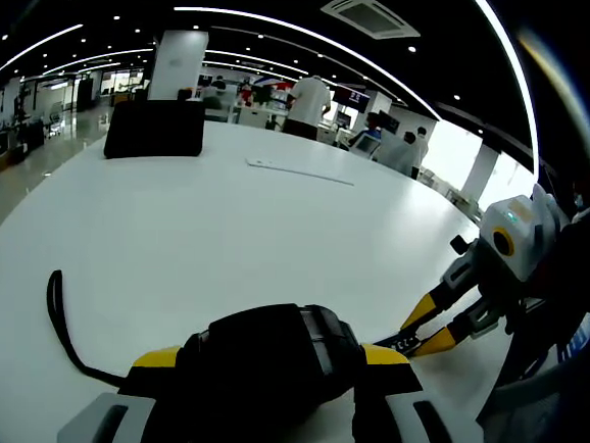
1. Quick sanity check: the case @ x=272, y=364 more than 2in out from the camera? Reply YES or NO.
YES
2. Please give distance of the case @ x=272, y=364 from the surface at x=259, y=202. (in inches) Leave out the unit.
11
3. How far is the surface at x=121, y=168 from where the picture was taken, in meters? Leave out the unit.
0.29
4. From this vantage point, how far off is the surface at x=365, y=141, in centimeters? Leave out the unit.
269
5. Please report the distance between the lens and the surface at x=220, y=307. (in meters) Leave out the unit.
0.16
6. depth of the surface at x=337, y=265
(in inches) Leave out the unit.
10
